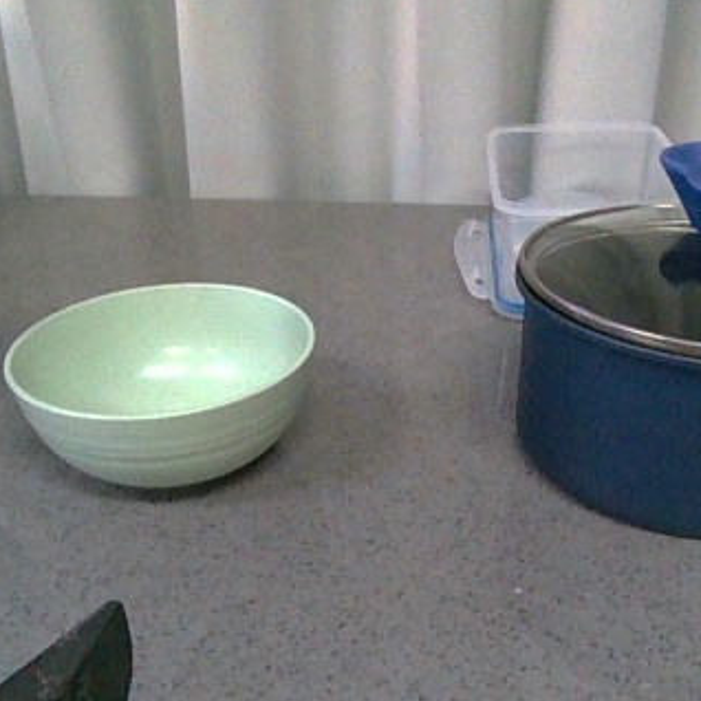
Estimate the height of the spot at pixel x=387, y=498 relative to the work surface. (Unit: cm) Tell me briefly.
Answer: Measured up from the work surface, the spot at pixel x=387, y=498 is at 0.0 cm.
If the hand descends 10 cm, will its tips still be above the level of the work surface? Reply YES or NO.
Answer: YES
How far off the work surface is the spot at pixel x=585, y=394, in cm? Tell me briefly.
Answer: Relative to the work surface, the height of the spot at pixel x=585, y=394 is 5.7 cm.
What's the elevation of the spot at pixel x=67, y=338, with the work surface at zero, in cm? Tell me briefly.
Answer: Measured up from the work surface, the spot at pixel x=67, y=338 is at 4.7 cm.
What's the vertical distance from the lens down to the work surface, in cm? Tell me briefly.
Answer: The camera is 22.5 cm above the work surface.
